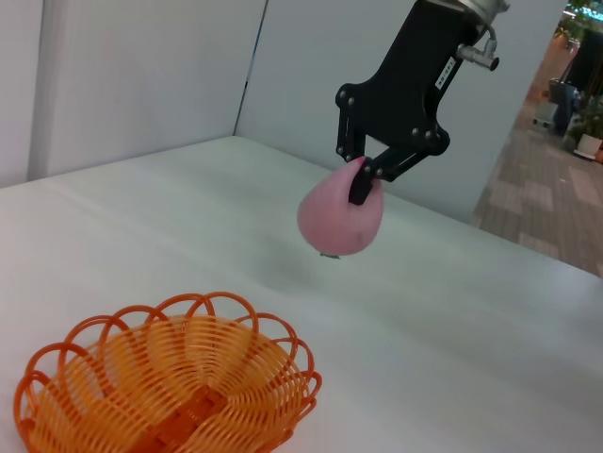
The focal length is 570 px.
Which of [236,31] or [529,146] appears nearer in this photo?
[236,31]

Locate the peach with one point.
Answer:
[341,222]

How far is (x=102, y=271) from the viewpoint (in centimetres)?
44.5

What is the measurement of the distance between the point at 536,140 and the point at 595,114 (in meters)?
0.663

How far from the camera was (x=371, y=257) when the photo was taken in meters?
0.621

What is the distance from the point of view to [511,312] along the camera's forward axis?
59.2 centimetres

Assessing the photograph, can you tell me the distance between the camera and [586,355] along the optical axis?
0.550 metres

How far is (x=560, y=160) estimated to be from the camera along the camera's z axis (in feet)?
14.698

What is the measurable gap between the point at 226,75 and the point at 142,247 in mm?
407

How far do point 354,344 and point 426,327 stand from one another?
3.56 inches

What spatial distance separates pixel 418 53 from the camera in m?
0.366

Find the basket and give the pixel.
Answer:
[165, 387]

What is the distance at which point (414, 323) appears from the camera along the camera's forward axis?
20.15 inches

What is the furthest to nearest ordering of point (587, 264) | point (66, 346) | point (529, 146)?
point (529, 146)
point (587, 264)
point (66, 346)

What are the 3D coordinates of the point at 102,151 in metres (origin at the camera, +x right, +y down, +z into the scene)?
(-0.214, -0.087, 0.641)

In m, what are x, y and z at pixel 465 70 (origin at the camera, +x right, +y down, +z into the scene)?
(0.231, -0.216, 0.782)

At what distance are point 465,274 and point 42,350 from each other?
495 millimetres

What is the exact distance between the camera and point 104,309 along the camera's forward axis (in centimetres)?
40.1

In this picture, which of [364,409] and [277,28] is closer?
[364,409]
